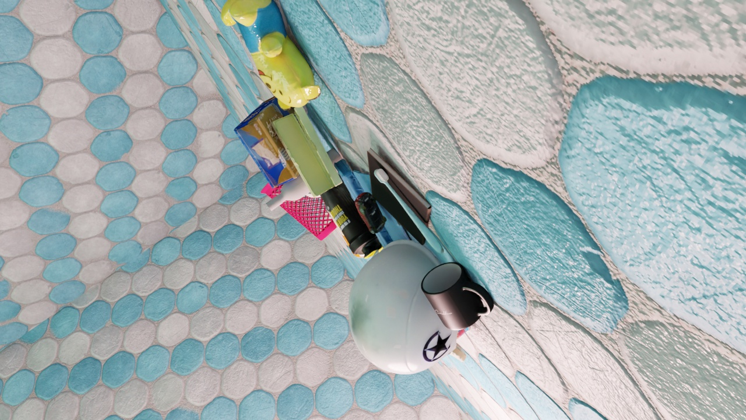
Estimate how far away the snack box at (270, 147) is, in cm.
122.2
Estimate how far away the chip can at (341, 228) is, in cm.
148.2
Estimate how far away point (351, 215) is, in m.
1.282
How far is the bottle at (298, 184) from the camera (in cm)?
120.8
